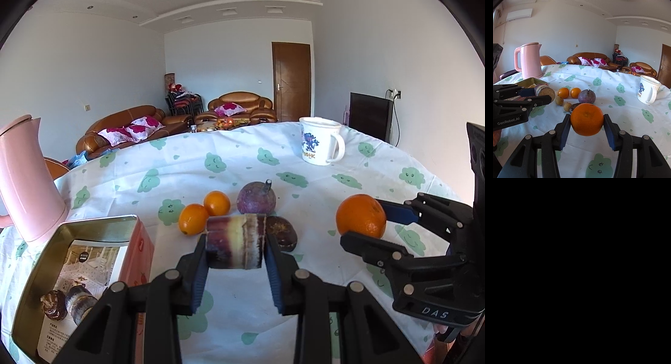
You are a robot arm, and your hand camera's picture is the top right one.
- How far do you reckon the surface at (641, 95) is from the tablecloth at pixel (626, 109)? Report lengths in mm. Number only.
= 107
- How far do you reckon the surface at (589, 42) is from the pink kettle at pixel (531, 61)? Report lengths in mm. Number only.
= 3213
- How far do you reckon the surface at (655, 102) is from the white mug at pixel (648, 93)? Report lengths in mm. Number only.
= 80
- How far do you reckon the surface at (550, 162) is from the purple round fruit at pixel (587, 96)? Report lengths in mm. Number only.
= 197
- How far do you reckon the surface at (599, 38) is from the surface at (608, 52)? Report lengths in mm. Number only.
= 936
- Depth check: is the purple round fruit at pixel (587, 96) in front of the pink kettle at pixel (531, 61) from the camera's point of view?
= Yes
